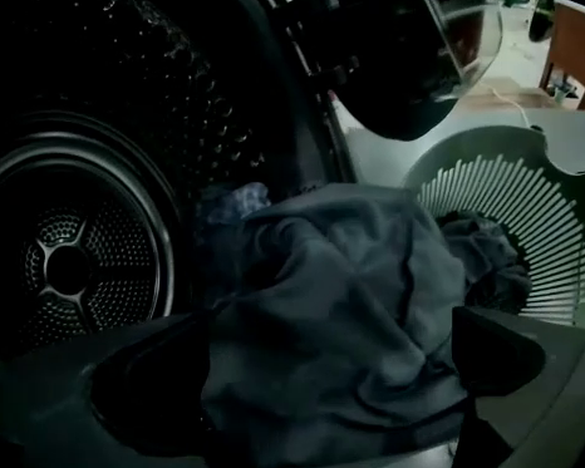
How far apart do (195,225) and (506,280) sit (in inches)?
23.71

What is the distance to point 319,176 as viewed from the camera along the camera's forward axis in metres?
0.19

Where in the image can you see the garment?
(329, 316)

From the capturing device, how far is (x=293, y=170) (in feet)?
0.67

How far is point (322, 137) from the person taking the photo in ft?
0.58

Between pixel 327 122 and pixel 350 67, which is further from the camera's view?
pixel 327 122

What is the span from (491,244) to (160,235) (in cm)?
71.3

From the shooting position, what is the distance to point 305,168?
19.6cm

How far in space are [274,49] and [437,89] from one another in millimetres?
187

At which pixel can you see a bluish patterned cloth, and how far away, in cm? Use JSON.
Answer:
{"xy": [230, 203], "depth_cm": 29.3}

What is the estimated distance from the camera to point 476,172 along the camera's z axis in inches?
9.06

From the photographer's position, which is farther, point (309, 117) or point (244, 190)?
point (244, 190)

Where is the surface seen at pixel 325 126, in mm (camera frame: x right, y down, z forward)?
(32, -114, 180)

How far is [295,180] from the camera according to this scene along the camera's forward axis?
20.8 centimetres

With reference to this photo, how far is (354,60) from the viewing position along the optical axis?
129 millimetres

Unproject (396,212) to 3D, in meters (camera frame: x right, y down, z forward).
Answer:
(0.080, -0.016, 0.132)

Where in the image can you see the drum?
(67,266)

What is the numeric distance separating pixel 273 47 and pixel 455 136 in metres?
0.26

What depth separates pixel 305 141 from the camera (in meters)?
0.18
